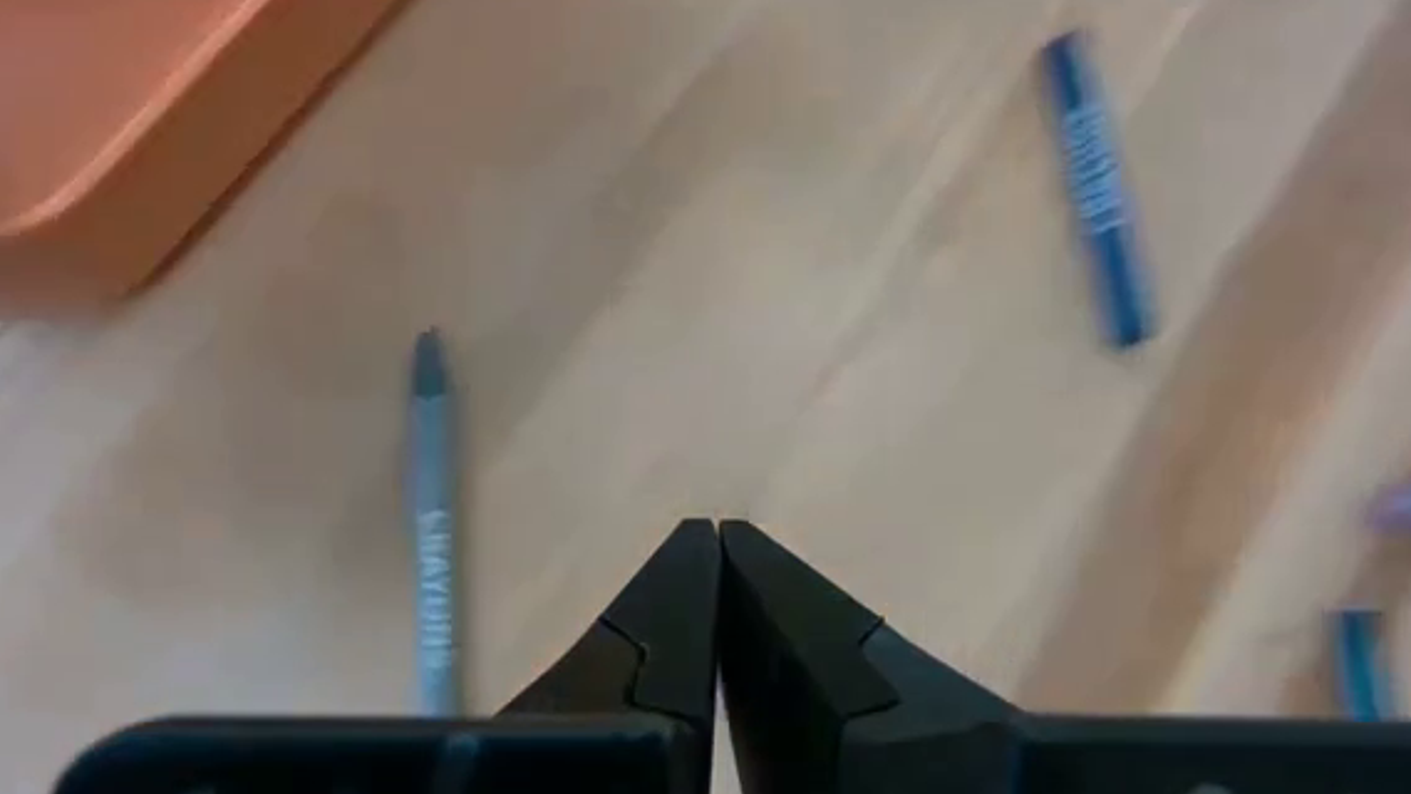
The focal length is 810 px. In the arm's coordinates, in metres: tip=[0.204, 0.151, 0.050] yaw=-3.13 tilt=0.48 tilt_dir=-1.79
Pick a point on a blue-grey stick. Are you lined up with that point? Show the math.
Blue-grey stick: pixel (432, 477)
Going straight down, the gripper lands at: (664, 545)
Error right in the image ≈ -0.050 m
Error up in the image ≈ 0.016 m
Image right, in the arm's axes = (cos(yaw), sin(yaw)) = (cos(-3.13), sin(-3.13)) = (-1.000, -0.012)
Image up, in the arm's axes = (-sin(yaw), cos(yaw)) = (0.012, -1.000)
Move = error right * image right + error up * image up = -0.050 * (-1.000, -0.012) + 0.016 * (0.012, -1.000) = (0.050, -0.015) m
Goal = tip + move = (0.204, 0.151) + (0.050, -0.015) = (0.254, 0.136) m
Distance to move = sqrt(0.050^2 + (-0.015)^2) = 0.052 m
Lined up (within 0.02 m)? 0.052 >= 0.02, so no
